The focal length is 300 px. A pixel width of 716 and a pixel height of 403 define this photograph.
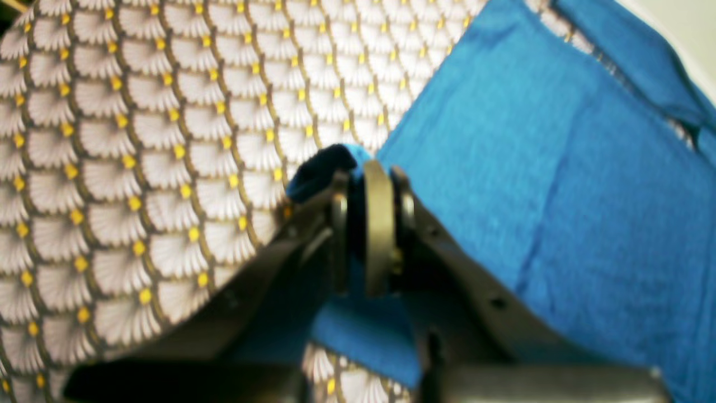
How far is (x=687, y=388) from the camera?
24.2cm

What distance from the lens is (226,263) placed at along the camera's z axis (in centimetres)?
17.9

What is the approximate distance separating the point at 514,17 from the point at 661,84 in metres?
0.182

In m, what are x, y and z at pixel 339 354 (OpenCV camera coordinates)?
(-0.014, 0.090, 0.183)

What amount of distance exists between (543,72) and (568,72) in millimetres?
30

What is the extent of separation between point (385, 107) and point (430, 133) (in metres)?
0.041

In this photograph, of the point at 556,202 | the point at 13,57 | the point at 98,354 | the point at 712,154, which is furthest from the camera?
the point at 712,154

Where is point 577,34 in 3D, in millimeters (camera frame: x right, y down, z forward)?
(219, -173, 307)

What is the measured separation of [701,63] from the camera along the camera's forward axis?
34.8 cm

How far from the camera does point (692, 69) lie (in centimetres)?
33.8

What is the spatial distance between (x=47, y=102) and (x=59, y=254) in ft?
0.303

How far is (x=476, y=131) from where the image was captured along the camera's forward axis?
25.0 cm

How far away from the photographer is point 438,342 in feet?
0.252

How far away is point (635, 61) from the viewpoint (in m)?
0.314

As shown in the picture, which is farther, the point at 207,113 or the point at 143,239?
the point at 207,113

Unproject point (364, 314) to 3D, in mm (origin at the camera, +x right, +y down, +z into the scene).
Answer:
(1, 68, 189)

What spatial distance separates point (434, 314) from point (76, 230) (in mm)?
197

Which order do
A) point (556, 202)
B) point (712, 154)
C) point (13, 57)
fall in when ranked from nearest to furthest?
1. point (13, 57)
2. point (556, 202)
3. point (712, 154)

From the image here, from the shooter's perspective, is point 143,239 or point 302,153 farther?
point 302,153

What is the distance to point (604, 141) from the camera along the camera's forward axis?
0.929ft

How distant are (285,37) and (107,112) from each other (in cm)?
12.8

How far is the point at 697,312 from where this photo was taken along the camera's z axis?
0.263 metres

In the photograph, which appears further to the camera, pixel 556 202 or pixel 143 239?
pixel 556 202
